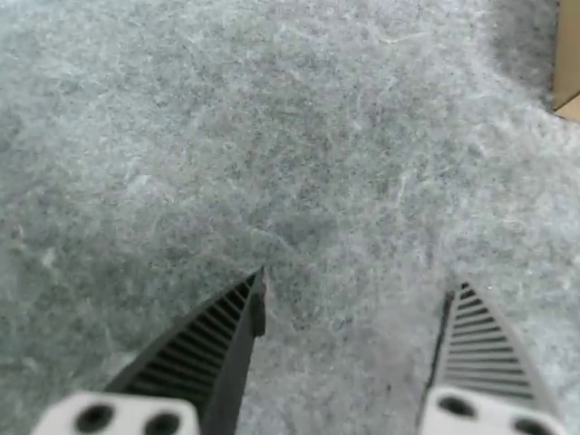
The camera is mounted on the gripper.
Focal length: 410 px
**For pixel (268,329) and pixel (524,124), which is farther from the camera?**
pixel (524,124)

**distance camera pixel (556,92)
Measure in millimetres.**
202 mm

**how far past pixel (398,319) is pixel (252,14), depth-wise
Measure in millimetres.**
40 mm

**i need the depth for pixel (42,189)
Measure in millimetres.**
159 mm

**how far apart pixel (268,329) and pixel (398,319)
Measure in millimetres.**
51 mm

